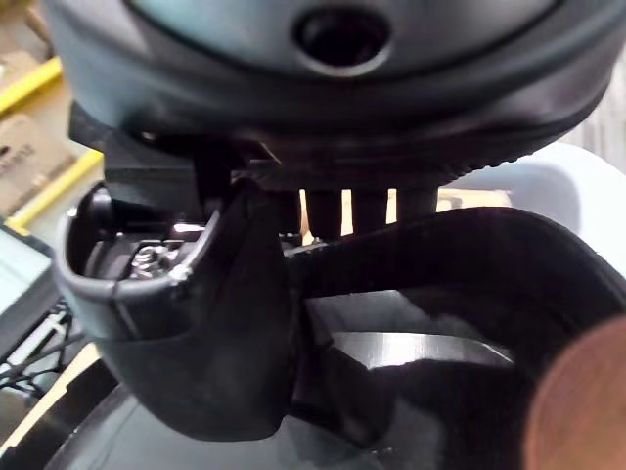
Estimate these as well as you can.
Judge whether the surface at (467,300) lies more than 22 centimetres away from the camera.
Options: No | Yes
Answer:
No
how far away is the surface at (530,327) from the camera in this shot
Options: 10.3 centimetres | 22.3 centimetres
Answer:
10.3 centimetres
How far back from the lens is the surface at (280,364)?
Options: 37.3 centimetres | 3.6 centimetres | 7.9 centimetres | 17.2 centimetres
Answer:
7.9 centimetres
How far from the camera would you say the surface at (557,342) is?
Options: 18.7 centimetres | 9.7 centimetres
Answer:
9.7 centimetres
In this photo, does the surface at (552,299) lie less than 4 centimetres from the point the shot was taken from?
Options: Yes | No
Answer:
No
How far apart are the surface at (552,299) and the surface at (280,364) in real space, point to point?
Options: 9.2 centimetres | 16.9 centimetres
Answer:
9.2 centimetres
